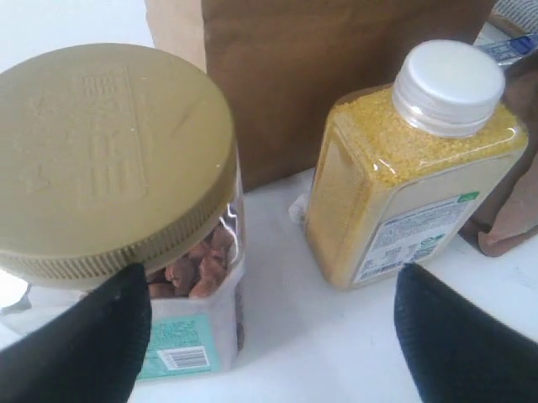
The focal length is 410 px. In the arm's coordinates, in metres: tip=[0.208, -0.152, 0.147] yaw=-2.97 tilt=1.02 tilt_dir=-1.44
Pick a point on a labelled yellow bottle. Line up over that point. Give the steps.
Labelled yellow bottle: at (419, 149)
Spot straight below the gripper: (253, 395)
Error right in the picture ≈ 0.062 m
Error up in the picture ≈ 0.069 m
Picture right, in the arm's axes = (cos(yaw), sin(yaw)) = (cos(-2.97), sin(-2.97)) = (-0.985, -0.171)
Picture up, in the arm's axes = (-sin(yaw), cos(yaw)) = (0.171, -0.985)
Move = error right × picture right + error up × picture up = 0.062 × (-0.985, -0.171) + 0.069 × (0.171, -0.985) = (-0.049, -0.079) m
Target = tip + move = (0.208, -0.152) + (-0.049, -0.079) = (0.159, -0.231) m
Length of the move = √((-0.049)² + (-0.079)²) = 0.093 m
Lined up before moving (within 0.02 m)? 0.093 ≥ 0.02, so no
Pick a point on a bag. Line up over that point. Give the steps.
Bag: at (282, 58)
Spot straight below the gripper: (253, 395)
Error right in the picture ≈ 0.006 m
Error up in the picture ≈ 0.136 m
Picture right, in the arm's axes = (cos(yaw), sin(yaw)) = (cos(-2.97), sin(-2.97)) = (-0.985, -0.171)
Picture up, in the arm's axes = (-sin(yaw), cos(yaw)) = (0.171, -0.985)
Move = error right × picture right + error up × picture up = 0.006 × (-0.985, -0.171) + 0.136 × (0.171, -0.985) = (0.017, -0.135) m
Target = tip + move = (0.208, -0.152) + (0.017, -0.135) = (0.225, -0.287) m
Length of the move = √(0.017² + (-0.135)²) = 0.136 m
Lined up before moving (within 0.02 m)? 0.136 ≥ 0.02, so no
